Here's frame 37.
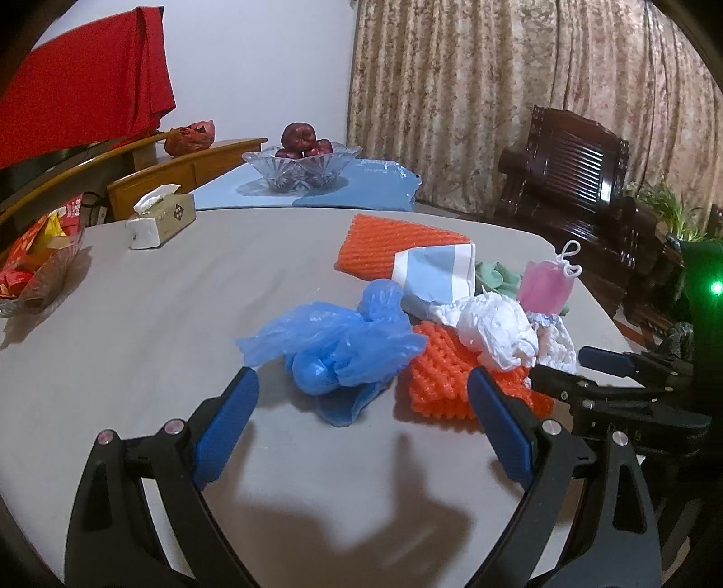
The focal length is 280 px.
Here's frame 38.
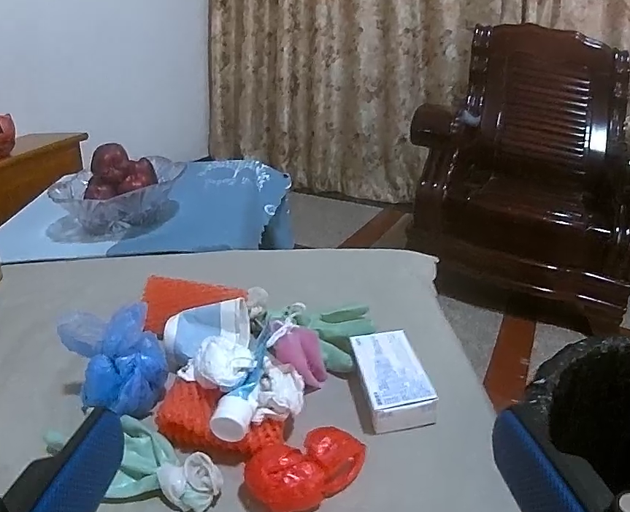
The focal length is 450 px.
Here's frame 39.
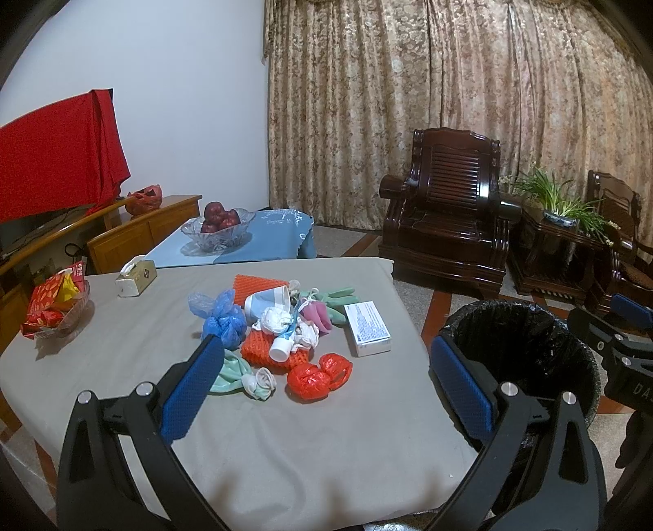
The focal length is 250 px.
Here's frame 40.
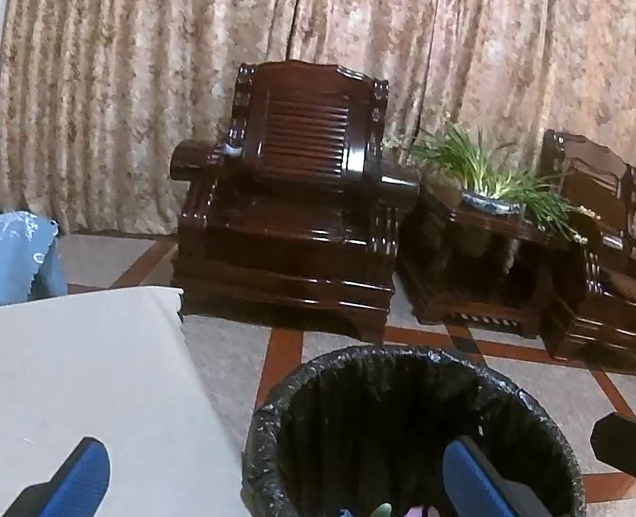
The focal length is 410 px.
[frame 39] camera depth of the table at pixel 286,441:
250 mm
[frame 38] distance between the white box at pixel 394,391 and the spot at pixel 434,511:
109 mm
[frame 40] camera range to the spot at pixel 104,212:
2160 mm
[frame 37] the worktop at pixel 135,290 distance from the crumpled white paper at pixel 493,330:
381 mm
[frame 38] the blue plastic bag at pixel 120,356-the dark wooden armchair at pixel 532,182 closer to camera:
the blue plastic bag
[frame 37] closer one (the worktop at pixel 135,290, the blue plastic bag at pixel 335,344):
the blue plastic bag
